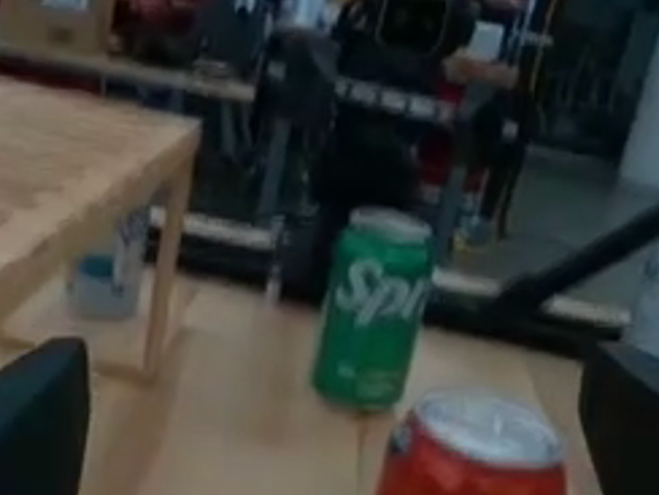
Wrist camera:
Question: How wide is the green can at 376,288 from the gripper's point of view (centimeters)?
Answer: 6.1 cm.

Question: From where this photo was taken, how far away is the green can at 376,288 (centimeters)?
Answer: 55.2 cm.

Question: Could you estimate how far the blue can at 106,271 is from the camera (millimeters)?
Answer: 644 mm.

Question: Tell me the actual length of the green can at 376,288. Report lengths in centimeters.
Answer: 12.9 cm.

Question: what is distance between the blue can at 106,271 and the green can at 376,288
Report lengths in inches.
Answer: 8.2 in.

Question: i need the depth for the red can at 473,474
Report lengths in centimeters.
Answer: 28.7 cm.

